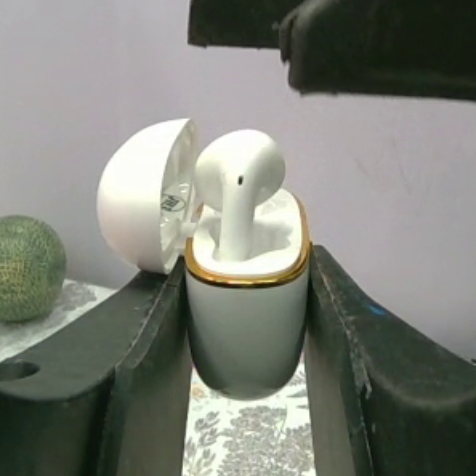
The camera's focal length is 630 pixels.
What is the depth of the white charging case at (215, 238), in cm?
11.6
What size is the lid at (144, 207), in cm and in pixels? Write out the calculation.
Physical size ~ 2.6 cm
Edge pixels: (141, 268), (149, 128)
Size in pixels = sqrt((149 - 141)**2 + (268 - 128)**2) = 140 px
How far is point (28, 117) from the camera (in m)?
0.831
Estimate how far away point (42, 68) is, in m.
0.799
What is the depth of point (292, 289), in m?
0.108
